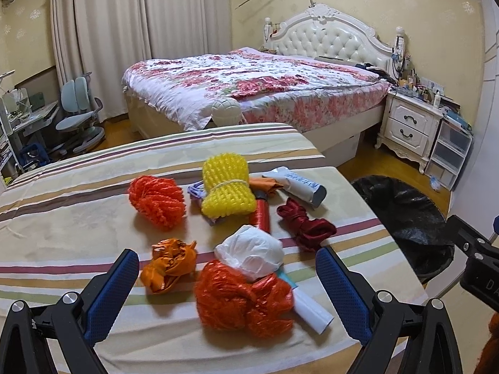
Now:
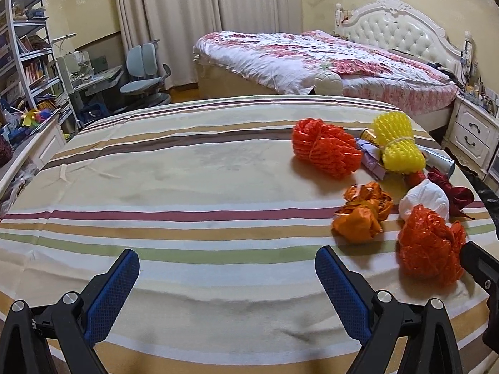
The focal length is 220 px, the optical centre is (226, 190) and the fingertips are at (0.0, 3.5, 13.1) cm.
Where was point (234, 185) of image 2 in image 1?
[87, 243]
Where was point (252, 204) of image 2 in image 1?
[94, 259]
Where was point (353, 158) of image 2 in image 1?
[172, 211]
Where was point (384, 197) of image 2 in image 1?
[179, 253]
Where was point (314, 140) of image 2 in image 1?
[139, 199]
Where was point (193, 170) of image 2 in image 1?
[67, 229]
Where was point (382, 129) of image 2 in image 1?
[206, 175]
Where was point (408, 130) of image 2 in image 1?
[234, 171]
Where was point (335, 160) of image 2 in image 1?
[156, 216]
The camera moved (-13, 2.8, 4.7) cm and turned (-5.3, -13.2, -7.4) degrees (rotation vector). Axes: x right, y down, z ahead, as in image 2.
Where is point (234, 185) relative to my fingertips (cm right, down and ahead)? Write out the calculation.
In image 1: (87, 243)
Lens distortion: too large to triangulate
Depth ≈ 22.1 cm
Right of the camera = (x - centre x) * depth / focal length = (234 - 226) * 22.1 / 220 = 0.8 cm
Down from the camera = (y - centre y) * depth / focal length = (185 - 190) * 22.1 / 220 = -0.5 cm
From the fingertips = (right, down, depth) - fingertips = (0.8, -0.5, 22.1) - (0.0, 3.5, 13.1) = (0.8, -4.0, 9.0) cm
If I closed now, would that point be between the fingertips? no
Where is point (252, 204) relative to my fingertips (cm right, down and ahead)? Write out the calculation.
In image 1: (94, 259)
Lens distortion: too large to triangulate
Depth ≈ 19.9 cm
Right of the camera = (x - centre x) * depth / focal length = (252 - 226) * 19.9 / 220 = 2.4 cm
Down from the camera = (y - centre y) * depth / focal length = (204 - 190) * 19.9 / 220 = 1.3 cm
From the fingertips = (right, down, depth) - fingertips = (2.4, 1.3, 19.9) - (0.0, 3.5, 13.1) = (2.4, -2.2, 6.8) cm
If I closed now, would that point be between the fingertips? no
